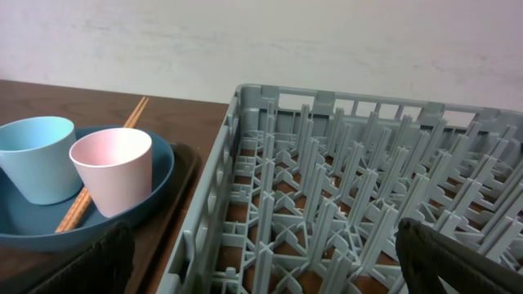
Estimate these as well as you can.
Tell me the along-axis distance from the gripper's tips to the large round blue plate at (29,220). I need it in millimetres. Roughly is fine. Return JSON.

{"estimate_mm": 153}

Tell me the along-axis distance from the gripper's tips to the light blue cup at (37,138). I need it in millimetres. Roughly is fine. Return JSON.

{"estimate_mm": 206}

Tell me the along-axis distance from the gripper's tips to the pink cup at (111,154). I need it in millimetres. Roughly is fine. Return JSON.

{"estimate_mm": 199}

Tell me the along-axis distance from the gripper's tips to the brown serving tray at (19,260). I need it in millimetres. Roughly is fine. Return JSON.

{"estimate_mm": 109}

Report the horizontal and vertical correction that brings the gripper in line with the brown serving tray. I need it in millimetres. Roughly is fine. Return JSON. Use signs: + is left and down.

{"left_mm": 229, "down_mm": 133}

